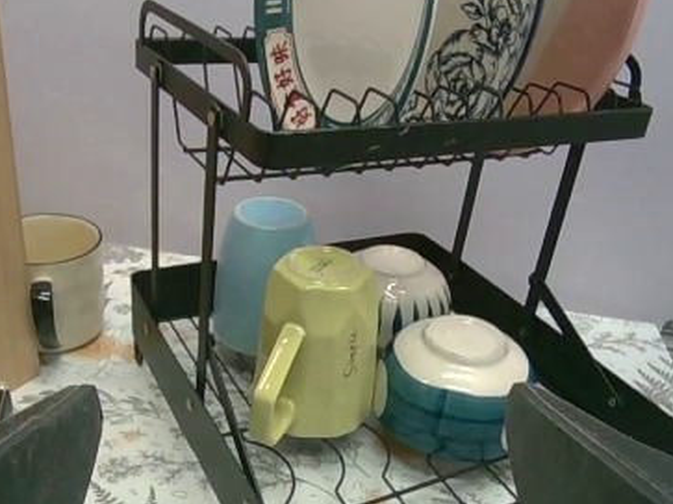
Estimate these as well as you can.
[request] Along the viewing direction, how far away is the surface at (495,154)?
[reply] In this image, the depth of the surface at (495,154) is roughly 45 centimetres.
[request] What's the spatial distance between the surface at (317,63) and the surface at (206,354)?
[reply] Taking depth into account, the surface at (317,63) and the surface at (206,354) are 19 centimetres apart.
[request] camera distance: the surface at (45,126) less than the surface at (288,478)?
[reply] No.
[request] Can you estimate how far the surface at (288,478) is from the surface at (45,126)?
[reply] The surface at (45,126) and the surface at (288,478) sit about 44 centimetres from each other.
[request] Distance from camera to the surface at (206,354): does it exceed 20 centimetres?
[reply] Yes.
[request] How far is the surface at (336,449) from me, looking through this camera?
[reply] From the lens, the surface at (336,449) is about 49 centimetres away.
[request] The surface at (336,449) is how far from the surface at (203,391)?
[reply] The 3D distance between the surface at (203,391) and the surface at (336,449) comes to 11 centimetres.
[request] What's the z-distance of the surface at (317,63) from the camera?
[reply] The camera is separated from the surface at (317,63) by 47 centimetres.
